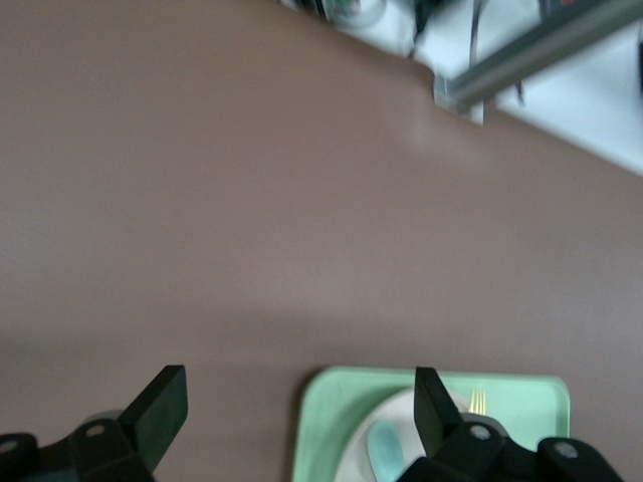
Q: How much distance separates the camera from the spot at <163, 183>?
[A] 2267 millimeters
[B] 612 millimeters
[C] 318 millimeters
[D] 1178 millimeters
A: C
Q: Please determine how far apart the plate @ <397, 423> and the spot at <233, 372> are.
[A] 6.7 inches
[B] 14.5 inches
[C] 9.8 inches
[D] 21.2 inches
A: A
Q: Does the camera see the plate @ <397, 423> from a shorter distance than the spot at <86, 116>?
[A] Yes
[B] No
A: B
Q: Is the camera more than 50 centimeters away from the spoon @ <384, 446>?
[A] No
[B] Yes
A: A
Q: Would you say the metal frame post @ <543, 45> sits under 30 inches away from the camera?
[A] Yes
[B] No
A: A
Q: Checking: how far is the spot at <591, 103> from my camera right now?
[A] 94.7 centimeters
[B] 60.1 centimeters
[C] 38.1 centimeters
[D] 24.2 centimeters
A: B
